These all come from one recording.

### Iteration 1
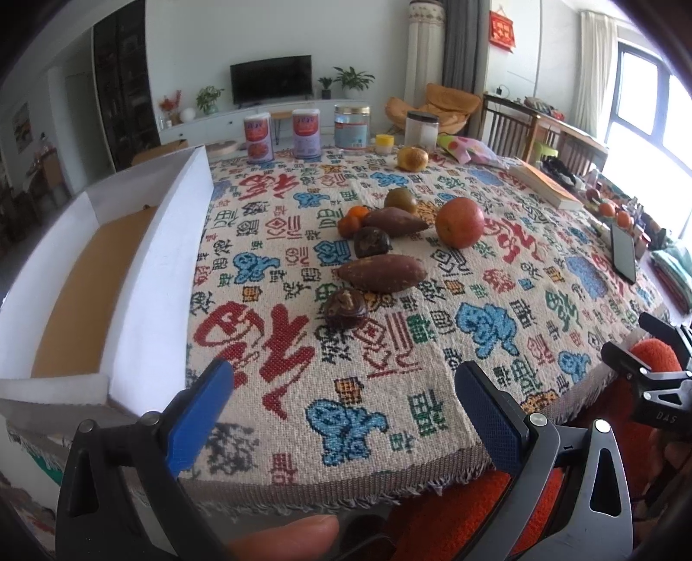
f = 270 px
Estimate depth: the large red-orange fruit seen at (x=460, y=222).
Close to 30.1 centimeters.

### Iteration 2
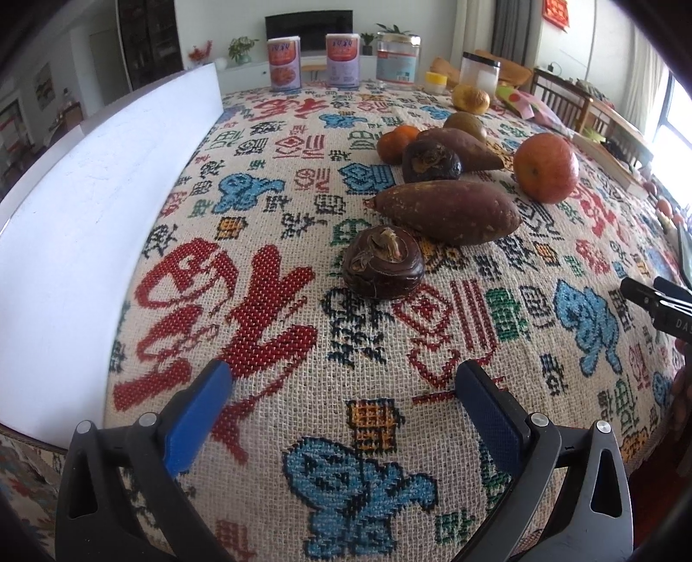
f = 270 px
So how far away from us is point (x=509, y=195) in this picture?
19.9 centimeters.
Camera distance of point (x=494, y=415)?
About 7.2 centimeters from the camera.

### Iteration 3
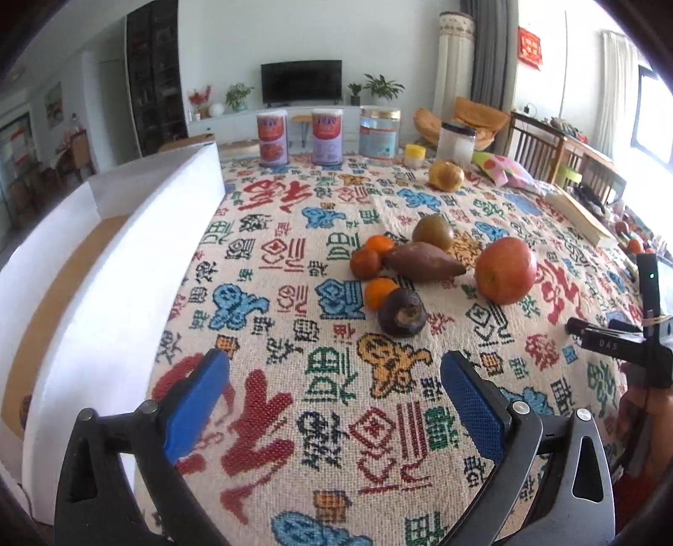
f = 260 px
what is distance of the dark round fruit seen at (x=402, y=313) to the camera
The camera is 19.9 centimeters from the dark round fruit seen at (x=402, y=313).
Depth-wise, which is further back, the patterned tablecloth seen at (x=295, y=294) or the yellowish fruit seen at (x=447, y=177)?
The yellowish fruit is the farther one.
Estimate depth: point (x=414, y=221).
That's 34.8 centimeters.
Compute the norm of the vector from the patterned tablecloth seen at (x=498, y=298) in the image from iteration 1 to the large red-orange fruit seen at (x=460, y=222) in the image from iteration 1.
About 10.3 centimeters, straight-line.
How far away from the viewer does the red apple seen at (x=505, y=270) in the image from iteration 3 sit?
20.3 centimeters from the camera.
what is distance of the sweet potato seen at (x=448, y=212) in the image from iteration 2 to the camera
It's roughly 13.7 centimeters from the lens.
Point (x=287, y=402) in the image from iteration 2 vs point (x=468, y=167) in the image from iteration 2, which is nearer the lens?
Point (x=287, y=402) in the image from iteration 2, by the look of it.
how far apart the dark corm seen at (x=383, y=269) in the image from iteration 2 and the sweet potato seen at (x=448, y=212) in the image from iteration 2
Approximately 5.5 centimeters.
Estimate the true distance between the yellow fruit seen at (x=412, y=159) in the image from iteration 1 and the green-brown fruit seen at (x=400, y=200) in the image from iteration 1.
roughly 21.8 centimeters
